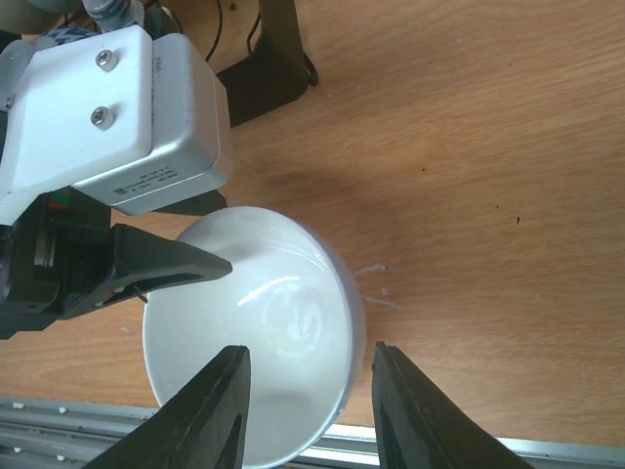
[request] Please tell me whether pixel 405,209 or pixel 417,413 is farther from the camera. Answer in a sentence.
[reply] It's pixel 405,209.
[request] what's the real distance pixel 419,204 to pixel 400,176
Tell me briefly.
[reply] Roughly 0.8 inches in a straight line.
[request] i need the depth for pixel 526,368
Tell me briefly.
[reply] Roughly 7.1 inches from the viewpoint.
